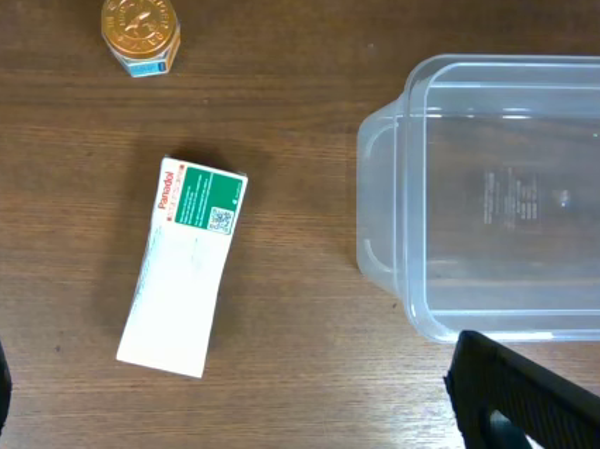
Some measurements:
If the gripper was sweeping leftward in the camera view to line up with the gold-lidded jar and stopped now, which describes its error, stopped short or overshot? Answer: stopped short
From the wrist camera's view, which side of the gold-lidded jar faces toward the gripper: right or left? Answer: right
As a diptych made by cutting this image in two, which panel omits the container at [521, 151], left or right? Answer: left
